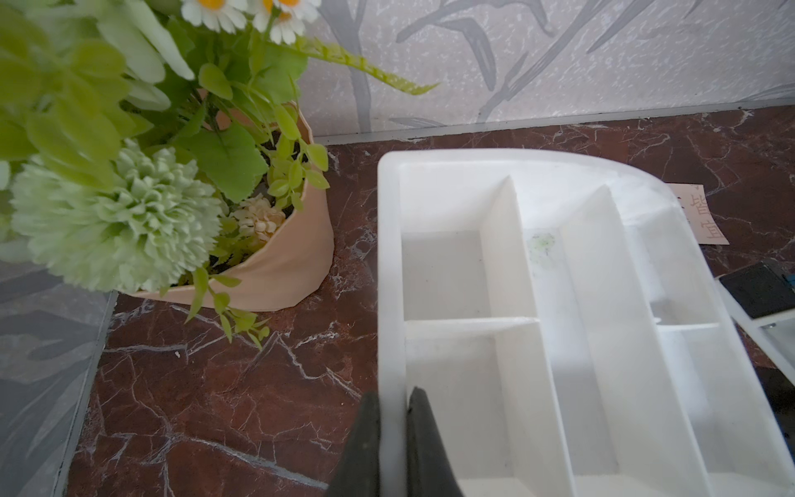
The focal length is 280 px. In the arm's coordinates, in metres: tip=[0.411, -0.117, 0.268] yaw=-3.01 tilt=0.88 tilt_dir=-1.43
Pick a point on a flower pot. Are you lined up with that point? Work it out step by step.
Flower pot: at (285, 270)
Spot straight below the gripper: (396, 404)
Offset right in the image ≈ -0.098 m
Offset up in the image ≈ 0.090 m
Image right, in the arm's axes = (cos(yaw), sin(yaw)) = (cos(-3.01), sin(-3.01)) = (-0.991, -0.131)
Image up, in the arm's axes = (-sin(yaw), cos(yaw)) = (0.131, -0.991)
Move = offset right × image right + offset up × image up = -0.098 × (-0.991, -0.131) + 0.090 × (0.131, -0.991) = (0.109, -0.076) m
New position = tip + move = (0.411, -0.117) + (0.109, -0.076) = (0.520, -0.193) m
Distance to move = √(0.109² + (-0.076)²) = 0.133 m
Lined up (within 0.02 m)? 0.133 ≥ 0.02, so no
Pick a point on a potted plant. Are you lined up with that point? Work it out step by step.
Potted plant: at (164, 164)
Spot straight below the gripper: (396, 404)
Offset right in the image ≈ -0.092 m
Offset up in the image ≈ 0.081 m
Image right, in the arm's axes = (cos(yaw), sin(yaw)) = (cos(-3.01), sin(-3.01)) = (-0.991, -0.131)
Image up, in the arm's axes = (-sin(yaw), cos(yaw)) = (0.131, -0.991)
Move = offset right × image right + offset up × image up = -0.092 × (-0.991, -0.131) + 0.081 × (0.131, -0.991) = (0.102, -0.068) m
New position = tip + move = (0.411, -0.117) + (0.102, -0.068) = (0.513, -0.185) m
Distance to move = √(0.102² + (-0.068)²) = 0.123 m
Lined up (within 0.02 m)? 0.123 ≥ 0.02, so no
